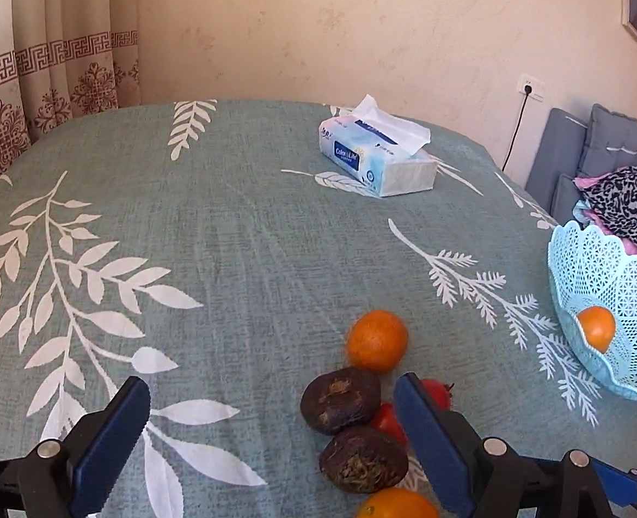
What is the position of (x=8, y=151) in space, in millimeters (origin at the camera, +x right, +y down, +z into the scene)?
(-467, -185, 333)

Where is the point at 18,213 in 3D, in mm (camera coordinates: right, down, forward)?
(-296, -54, 235)

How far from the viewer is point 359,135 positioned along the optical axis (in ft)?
1.212

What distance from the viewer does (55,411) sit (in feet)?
0.422

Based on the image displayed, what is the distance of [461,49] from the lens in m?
1.007

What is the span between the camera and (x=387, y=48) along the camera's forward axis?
38.72 inches

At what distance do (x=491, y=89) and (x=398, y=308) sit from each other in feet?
4.357

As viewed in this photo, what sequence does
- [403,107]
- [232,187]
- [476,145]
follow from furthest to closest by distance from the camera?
[403,107] → [476,145] → [232,187]

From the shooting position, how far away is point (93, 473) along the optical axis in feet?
0.185

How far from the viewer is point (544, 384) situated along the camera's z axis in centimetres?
20.4

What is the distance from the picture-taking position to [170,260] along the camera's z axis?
0.772 ft

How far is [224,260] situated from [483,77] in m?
1.343

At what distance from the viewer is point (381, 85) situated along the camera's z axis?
1.071m

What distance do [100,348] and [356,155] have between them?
30.8cm

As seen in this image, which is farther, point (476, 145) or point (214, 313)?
point (476, 145)

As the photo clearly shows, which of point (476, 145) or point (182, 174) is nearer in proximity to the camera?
point (182, 174)

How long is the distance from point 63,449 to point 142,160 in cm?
36.6

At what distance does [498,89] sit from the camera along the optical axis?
1.120m

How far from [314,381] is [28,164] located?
451 millimetres

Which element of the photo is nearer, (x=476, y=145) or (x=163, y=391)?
(x=163, y=391)

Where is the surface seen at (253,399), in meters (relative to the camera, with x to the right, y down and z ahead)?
(-0.034, 0.076, 0.167)

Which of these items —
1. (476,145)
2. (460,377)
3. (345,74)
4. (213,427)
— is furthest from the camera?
(345,74)

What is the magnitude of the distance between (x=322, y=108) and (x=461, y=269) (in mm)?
343
